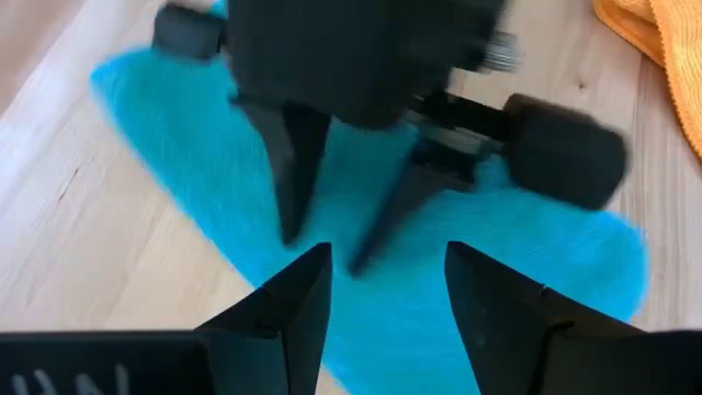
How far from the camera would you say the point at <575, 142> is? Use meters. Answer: 0.132 meters.
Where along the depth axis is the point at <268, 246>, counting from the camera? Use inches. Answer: 7.6 inches.
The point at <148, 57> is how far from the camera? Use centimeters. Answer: 23.9 centimeters.
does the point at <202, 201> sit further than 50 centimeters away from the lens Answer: No.
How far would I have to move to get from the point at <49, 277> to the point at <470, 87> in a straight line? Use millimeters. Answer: 265 millimeters.
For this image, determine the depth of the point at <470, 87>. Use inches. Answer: 8.4 inches.
